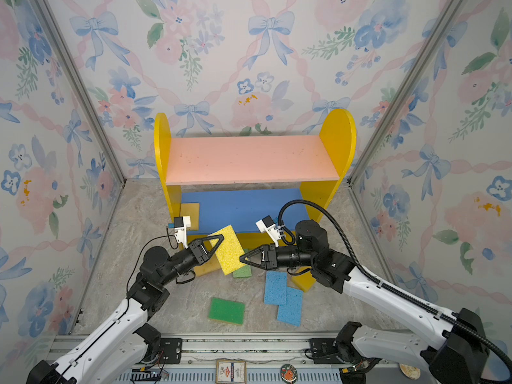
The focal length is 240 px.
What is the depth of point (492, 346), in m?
0.38
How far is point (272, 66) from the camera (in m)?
0.86
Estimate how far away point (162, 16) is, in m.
0.75
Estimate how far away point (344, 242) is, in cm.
53.6
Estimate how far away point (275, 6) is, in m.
0.73
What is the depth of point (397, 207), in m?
0.96
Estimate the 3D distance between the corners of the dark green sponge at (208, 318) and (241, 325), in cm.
11.4
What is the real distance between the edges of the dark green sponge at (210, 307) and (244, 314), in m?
0.12
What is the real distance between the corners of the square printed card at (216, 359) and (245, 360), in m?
0.09
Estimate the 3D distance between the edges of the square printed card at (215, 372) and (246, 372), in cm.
9.0
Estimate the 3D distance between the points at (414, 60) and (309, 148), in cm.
51.0
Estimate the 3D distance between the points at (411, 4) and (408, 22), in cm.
4.7
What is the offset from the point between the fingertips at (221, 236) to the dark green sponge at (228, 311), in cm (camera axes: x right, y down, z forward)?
2.3, 27.1, 13.0
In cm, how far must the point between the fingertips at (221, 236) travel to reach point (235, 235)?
4.1
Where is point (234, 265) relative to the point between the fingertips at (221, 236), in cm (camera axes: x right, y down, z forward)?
3.6, 7.5, -3.0
